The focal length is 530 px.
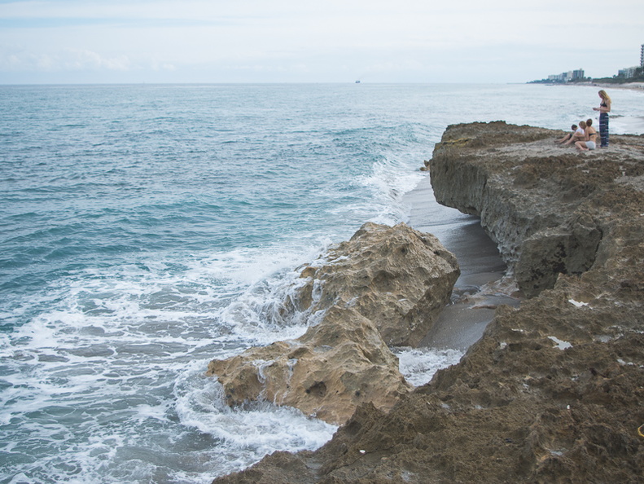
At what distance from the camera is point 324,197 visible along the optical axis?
17906 mm

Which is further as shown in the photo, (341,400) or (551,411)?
(341,400)

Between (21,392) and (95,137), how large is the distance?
32.3 metres

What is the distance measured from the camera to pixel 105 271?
1123 centimetres

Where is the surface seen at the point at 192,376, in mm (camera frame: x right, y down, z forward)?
(-1633, 1689, 6715)

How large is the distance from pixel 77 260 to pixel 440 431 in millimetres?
10787

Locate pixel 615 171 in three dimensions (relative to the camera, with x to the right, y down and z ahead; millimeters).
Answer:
(4821, -1158, 8758)

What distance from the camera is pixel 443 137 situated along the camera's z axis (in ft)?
48.0

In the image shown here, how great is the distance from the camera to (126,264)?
1170cm

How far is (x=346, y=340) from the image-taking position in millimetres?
5945

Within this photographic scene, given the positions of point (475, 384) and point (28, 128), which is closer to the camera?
point (475, 384)

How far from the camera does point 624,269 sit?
5.38m

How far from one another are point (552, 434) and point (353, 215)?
1212 cm

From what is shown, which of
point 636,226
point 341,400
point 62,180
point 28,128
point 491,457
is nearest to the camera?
point 491,457

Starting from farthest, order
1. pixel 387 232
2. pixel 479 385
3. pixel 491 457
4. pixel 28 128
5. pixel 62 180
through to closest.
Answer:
pixel 28 128, pixel 62 180, pixel 387 232, pixel 479 385, pixel 491 457

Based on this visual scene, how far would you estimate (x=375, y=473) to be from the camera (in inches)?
116

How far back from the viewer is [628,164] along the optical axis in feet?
30.0

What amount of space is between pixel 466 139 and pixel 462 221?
6.54 ft

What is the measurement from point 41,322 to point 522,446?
26.4ft

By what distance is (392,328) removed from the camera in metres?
7.04

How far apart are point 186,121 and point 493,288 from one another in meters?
44.7

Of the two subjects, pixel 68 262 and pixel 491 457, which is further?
pixel 68 262

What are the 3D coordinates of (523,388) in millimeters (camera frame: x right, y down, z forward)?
(1399, 1013, 3689)
